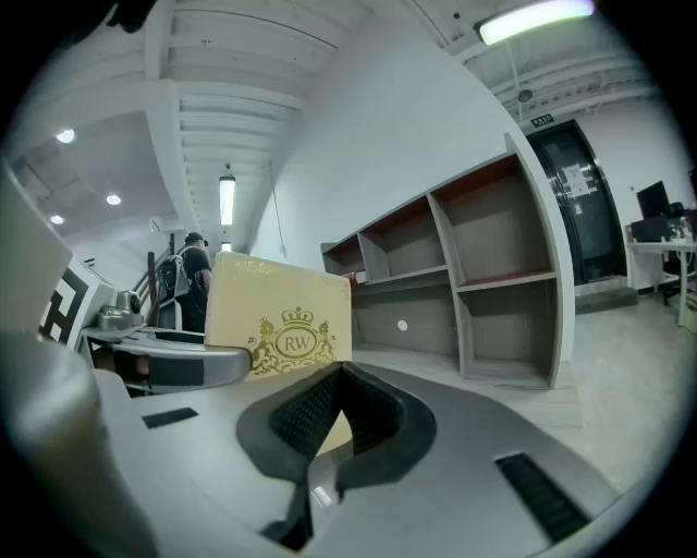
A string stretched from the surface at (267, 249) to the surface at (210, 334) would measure 240 cm.
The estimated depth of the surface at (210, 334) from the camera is 11 cm.
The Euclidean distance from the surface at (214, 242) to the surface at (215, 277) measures 440 cm.
